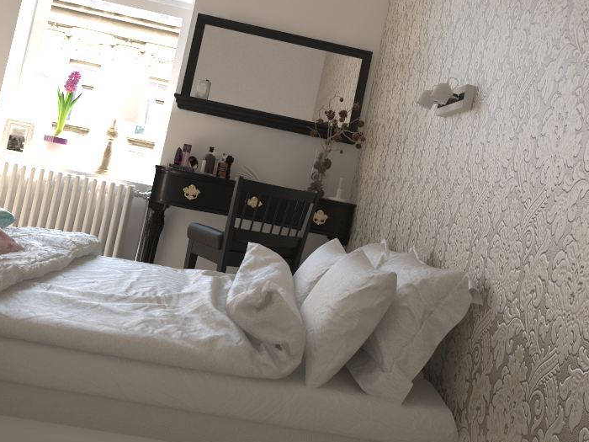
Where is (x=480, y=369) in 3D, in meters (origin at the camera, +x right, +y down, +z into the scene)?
(0.42, 0.33, 1.69)

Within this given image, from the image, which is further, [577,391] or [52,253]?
[52,253]

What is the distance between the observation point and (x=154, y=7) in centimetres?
453

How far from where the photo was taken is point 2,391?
1.69 m

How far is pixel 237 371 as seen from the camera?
172cm

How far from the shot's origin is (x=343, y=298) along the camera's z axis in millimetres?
1803

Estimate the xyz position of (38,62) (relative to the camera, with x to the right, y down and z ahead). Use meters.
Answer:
(-1.55, -0.96, 4.53)

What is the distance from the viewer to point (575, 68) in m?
1.43

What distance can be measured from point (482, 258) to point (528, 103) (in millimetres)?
394

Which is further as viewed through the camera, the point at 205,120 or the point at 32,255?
the point at 205,120

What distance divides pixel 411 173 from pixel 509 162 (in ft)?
3.52

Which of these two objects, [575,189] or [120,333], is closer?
[575,189]

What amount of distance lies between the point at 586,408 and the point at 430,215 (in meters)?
1.26

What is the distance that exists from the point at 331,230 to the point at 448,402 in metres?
2.18

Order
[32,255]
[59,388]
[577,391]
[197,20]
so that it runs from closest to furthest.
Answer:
[577,391] < [59,388] < [32,255] < [197,20]

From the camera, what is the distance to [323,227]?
4.01 metres

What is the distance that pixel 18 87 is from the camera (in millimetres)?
4548

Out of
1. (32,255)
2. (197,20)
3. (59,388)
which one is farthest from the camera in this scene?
(197,20)

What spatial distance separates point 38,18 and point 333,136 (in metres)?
1.97

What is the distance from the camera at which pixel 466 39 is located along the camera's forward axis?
233 cm

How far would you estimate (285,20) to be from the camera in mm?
4339

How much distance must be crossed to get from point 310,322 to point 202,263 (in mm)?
2585

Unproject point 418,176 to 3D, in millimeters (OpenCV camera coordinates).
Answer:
(451, -161, 2675)
